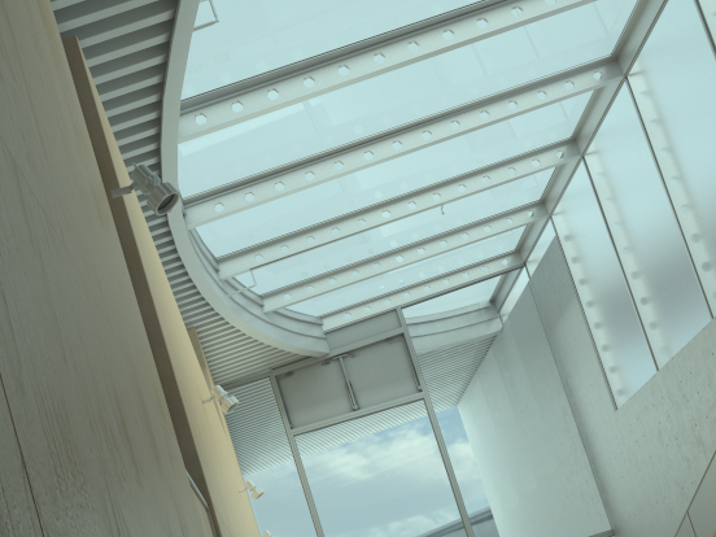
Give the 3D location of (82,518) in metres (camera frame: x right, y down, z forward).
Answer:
(-0.31, 0.27, 1.19)

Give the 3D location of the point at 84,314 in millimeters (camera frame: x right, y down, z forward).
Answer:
(-456, 80, 1877)

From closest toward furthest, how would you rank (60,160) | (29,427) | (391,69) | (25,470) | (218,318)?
(25,470) < (29,427) < (60,160) < (391,69) < (218,318)

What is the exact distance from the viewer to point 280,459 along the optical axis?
49.5 ft

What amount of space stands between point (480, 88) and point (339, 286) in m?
3.93

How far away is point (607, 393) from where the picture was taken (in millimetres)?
13853

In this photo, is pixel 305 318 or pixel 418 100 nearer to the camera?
pixel 418 100

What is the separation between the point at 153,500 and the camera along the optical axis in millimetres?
2024

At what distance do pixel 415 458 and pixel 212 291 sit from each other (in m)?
4.83

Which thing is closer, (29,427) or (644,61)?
(29,427)

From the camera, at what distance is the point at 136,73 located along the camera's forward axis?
7.71 meters

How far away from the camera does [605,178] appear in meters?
12.5

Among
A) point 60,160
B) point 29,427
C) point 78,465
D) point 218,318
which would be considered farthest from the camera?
point 218,318

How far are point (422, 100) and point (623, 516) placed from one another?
6.58 m

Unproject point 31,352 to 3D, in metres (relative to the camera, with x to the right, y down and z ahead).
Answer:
(-0.36, 0.09, 1.23)

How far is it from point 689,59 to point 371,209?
3930 millimetres

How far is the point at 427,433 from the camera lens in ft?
50.2

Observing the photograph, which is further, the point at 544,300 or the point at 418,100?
the point at 544,300

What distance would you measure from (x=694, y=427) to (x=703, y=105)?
3.34 metres

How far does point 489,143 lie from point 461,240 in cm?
237

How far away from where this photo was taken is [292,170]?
11.0 meters

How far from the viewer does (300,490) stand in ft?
49.0

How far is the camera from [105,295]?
240 cm
